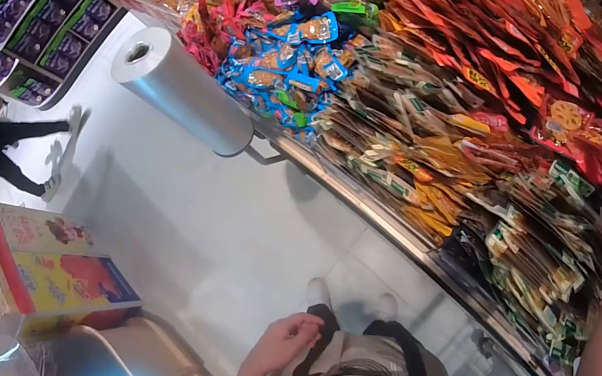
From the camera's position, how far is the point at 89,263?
65.27 inches

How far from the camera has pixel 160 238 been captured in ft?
5.95

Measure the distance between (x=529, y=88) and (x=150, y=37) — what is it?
0.50m

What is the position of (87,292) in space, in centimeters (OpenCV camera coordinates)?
(-109.0, 51.2, 138.9)

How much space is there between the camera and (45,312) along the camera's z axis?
41.45 inches

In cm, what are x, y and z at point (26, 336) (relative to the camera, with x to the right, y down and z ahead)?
(-114.5, 58.6, 93.2)

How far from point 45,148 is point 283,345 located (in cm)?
309.1

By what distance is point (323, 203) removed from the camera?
1.57 meters

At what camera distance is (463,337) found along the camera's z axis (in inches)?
51.38

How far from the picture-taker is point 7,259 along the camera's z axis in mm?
1075

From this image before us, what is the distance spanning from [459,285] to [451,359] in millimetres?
933

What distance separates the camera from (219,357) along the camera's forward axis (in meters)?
1.54

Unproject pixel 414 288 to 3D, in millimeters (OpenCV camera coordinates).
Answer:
(527, 446, 1415)

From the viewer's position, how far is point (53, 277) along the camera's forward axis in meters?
1.26

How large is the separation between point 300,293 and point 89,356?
3.296 ft

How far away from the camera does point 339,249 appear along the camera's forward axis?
1550mm
